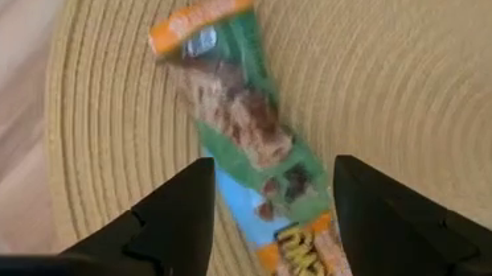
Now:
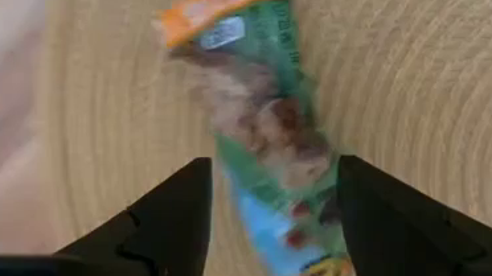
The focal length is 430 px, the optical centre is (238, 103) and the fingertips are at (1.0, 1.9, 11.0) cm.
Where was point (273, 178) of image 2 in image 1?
[245, 159]
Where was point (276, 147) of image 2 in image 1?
[247, 132]
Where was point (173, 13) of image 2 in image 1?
[162, 28]
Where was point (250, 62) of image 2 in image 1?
[223, 64]
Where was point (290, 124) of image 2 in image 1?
[257, 113]
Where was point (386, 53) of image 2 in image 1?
[335, 56]
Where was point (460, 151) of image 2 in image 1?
[401, 133]
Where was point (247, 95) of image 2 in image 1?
[222, 90]
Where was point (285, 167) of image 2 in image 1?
[254, 148]
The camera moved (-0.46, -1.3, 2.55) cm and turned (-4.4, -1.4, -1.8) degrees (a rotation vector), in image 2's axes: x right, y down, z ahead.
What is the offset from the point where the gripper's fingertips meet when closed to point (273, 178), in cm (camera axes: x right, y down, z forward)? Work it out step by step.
In image 1: (245, 159)
Lens distortion: small
With the camera's turn undone = (245, 159) rotated by (4.4, 1.4, 1.8) degrees = (254, 126)
Shift in y = 126 - 178 = -52 px
Pixels from centre = 126 - 103 = 23 px
Depth = (focal length × move down - pixels from centre × move ahead) / shift = (430 × (-1.3) - 23 × 2.55) / (-52) = (-559 - 58.65) / (-52) = -617.65 / (-52) = 11.9 cm
Right of the camera = (x - centre x) × depth / focal length = (273 - 238) × 11.9 / 430 = 1.0 cm
Down from the camera = (y - centre y) × depth / focal length = (178 - 103) × 11.9 / 430 = 2.1 cm
Offset = (right, down, depth) - fingertips = (1.0, 2.1, 11.9) - (1.0, 1.9, 11.0) = (0.0, 0.2, 0.9) cm
Between the fingers? maybe
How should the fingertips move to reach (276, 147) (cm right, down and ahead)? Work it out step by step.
In image 1: (247, 132)
Lens distortion: small
With the camera's turn undone = (247, 132) rotated by (4.4, 1.4, 1.8) degrees = (257, 99)
Shift in y = 99 - 147 = -48 px
Pixels from centre = 99 - 103 = -4 px
Depth = (focal length × move down - pixels from centre × move ahead) / shift = (430 × (-1.3) - (-4) × 2.55) / (-48) = (-559 - (-10.2)) / (-48) = -548.8 / (-48) = 11.4 cm
Right of the camera = (x - centre x) × depth / focal length = (276 - 238) × 11.4 / 430 = 1.0 cm
Down from the camera = (y - centre y) × depth / focal length = (147 - 103) × 11.4 / 430 = 1.2 cm
Offset = (right, down, depth) - fingertips = (1.0, 1.2, 11.4) - (1.0, 1.9, 11.0) = (0.0, -0.7, 0.4) cm
Between the fingers? maybe
